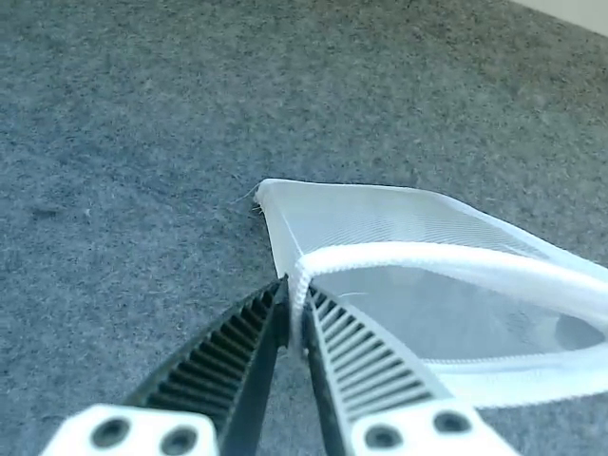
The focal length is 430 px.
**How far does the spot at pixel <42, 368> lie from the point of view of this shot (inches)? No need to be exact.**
about 10 inches

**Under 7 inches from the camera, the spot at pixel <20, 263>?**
no

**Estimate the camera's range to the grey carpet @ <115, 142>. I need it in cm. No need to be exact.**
about 31 centimetres

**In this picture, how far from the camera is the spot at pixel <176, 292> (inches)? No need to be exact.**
about 11 inches

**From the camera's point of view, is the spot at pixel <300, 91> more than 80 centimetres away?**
no

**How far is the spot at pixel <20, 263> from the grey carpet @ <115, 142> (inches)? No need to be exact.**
about 4 inches

